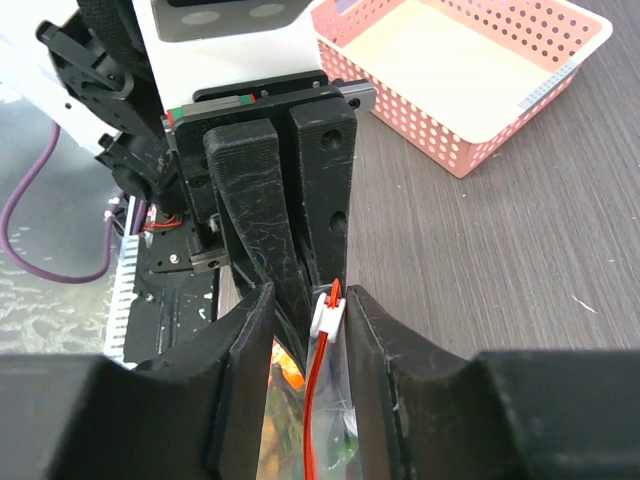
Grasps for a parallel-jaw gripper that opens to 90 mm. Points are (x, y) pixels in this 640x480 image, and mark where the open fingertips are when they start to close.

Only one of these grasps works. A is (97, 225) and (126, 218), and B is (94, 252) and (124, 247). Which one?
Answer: B

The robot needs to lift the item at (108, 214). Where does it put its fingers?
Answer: [[99, 254], [119, 250]]

